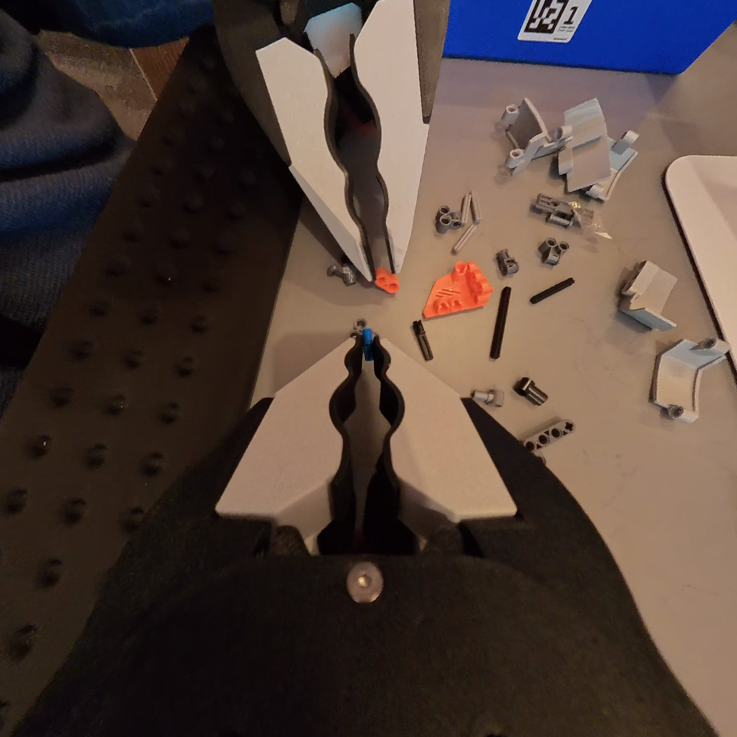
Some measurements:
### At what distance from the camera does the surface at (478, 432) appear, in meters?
Approximately 0.083m.

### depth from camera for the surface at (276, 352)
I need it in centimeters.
I'd estimate 17.0cm.

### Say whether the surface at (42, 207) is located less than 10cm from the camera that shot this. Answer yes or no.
no

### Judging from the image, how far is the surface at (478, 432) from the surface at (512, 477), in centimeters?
roughly 1.5cm

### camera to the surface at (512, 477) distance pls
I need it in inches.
It's roughly 2.8in from the lens.

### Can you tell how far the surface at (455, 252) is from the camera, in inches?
I'd say 7.6in.

